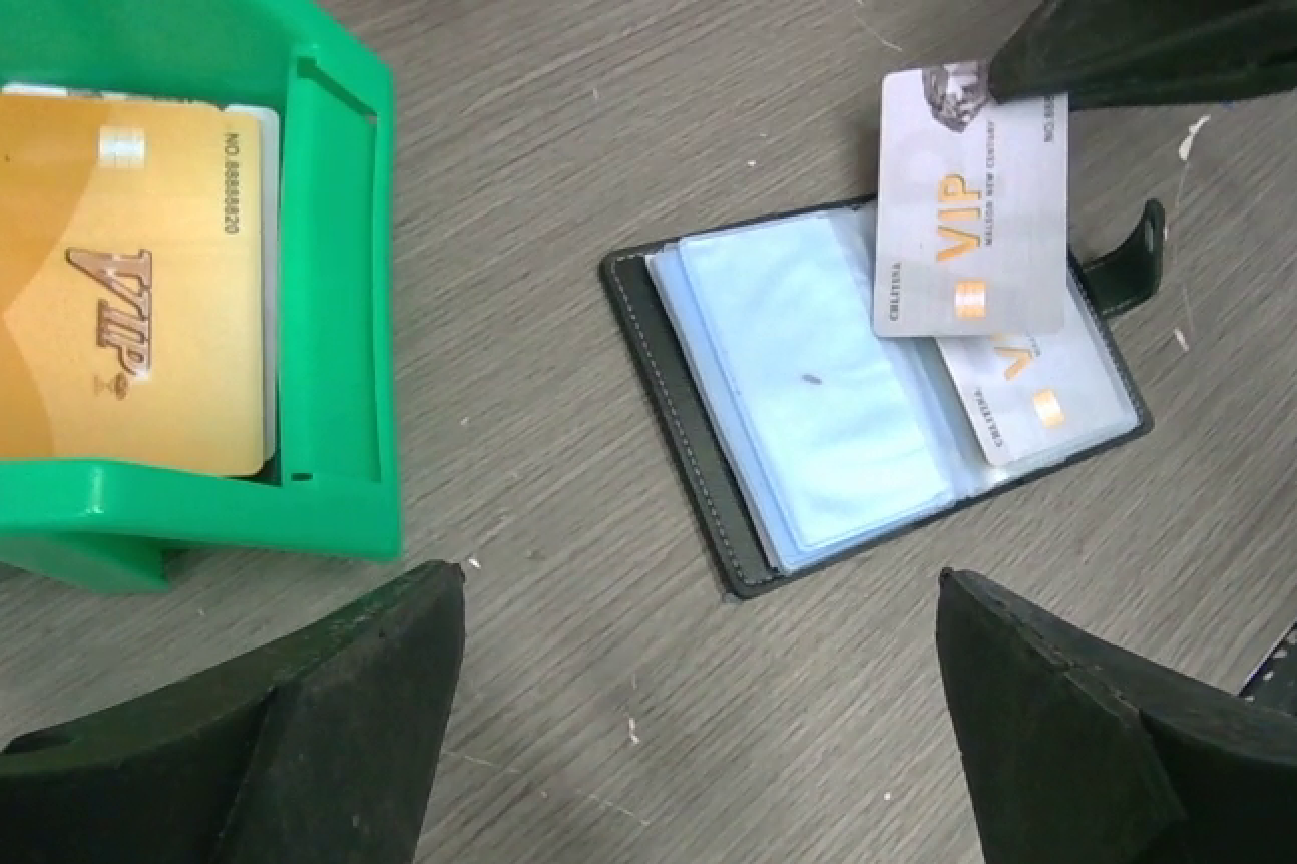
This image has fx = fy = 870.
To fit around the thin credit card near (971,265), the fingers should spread 2.1 in.
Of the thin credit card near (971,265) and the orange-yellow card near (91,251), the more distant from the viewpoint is the thin credit card.
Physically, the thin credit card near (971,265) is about 3.2 in in length.
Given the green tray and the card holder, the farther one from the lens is the card holder.
